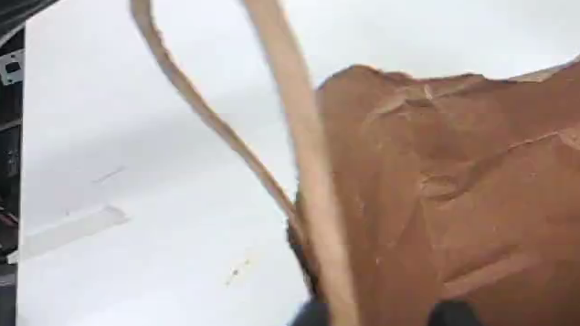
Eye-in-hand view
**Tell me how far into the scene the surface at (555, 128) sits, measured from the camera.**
about 250 millimetres

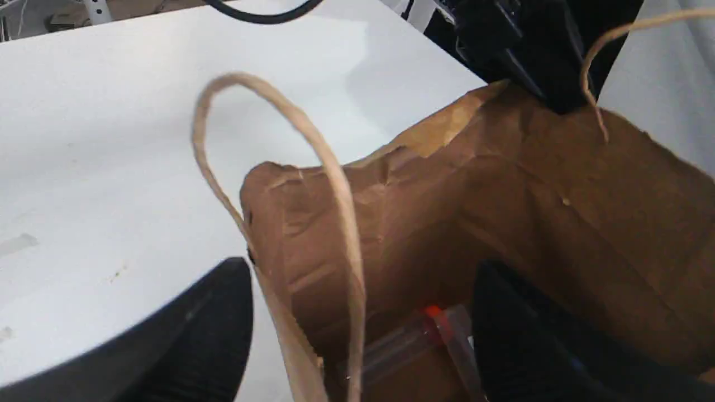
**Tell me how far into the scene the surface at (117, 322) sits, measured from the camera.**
about 479 millimetres

